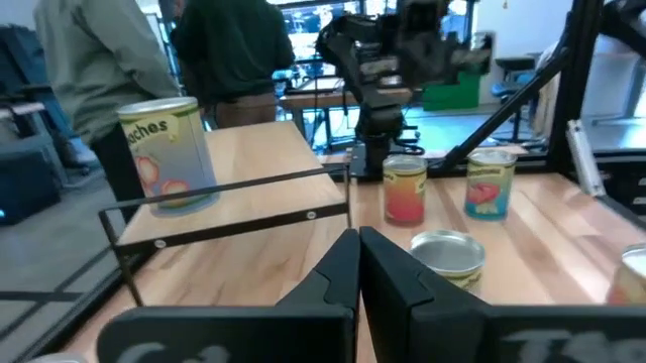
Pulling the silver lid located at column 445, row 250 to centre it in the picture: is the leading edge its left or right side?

left

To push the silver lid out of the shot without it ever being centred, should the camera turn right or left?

left

